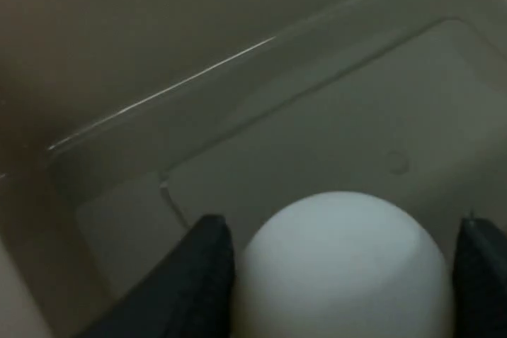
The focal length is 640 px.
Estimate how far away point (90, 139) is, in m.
0.265
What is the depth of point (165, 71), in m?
0.274
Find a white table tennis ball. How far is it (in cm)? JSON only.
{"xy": [342, 287], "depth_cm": 10.1}
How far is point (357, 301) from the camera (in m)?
0.100
